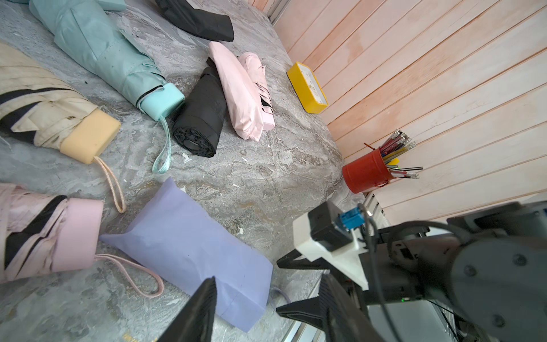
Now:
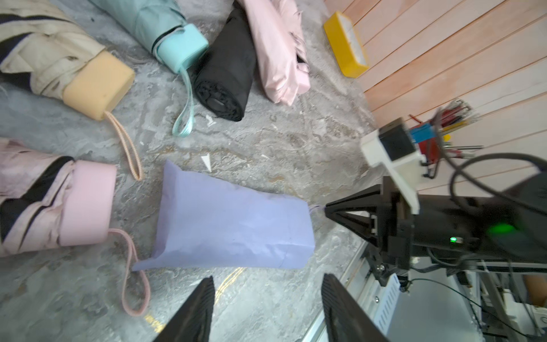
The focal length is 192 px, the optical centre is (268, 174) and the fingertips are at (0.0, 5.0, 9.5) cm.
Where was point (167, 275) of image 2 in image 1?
[145, 296]
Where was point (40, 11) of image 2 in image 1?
[47, 85]
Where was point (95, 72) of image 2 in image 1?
[88, 127]
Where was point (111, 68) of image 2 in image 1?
[102, 122]
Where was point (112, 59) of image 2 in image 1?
[103, 115]
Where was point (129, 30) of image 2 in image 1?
[117, 89]
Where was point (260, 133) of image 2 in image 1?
[231, 166]
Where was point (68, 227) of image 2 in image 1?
[60, 254]
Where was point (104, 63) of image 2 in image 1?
[96, 118]
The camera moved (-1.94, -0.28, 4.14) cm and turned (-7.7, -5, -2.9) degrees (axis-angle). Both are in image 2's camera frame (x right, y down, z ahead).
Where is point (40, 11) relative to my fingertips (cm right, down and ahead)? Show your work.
Match in image 1: (47, 85)
Lens distortion: small, but non-square pixels can throw off triangulation
Estimated depth ≈ 12.6 cm
Right of the camera ≈ -15.0 cm
Down from the camera ≈ -10.1 cm
From the fingertips = (right, down, depth) - fingertips = (-15.0, -10.1, 12.6) - (0.0, 5.0, 9.5) = (-15.0, -15.1, 3.1) cm
Between the fingers? no
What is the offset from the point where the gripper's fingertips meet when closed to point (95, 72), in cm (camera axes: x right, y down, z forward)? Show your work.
Match in image 1: (88, 127)
Lens distortion: small, but non-square pixels can throw off triangulation
Estimated depth ≈ 14.3 cm
Right of the camera ≈ -12.9 cm
Down from the camera ≈ -7.2 cm
From the fingertips = (right, down, depth) - fingertips = (-12.9, -7.2, 14.3) - (0.0, 5.0, 9.5) = (-12.9, -12.2, 4.8) cm
Between the fingers? no
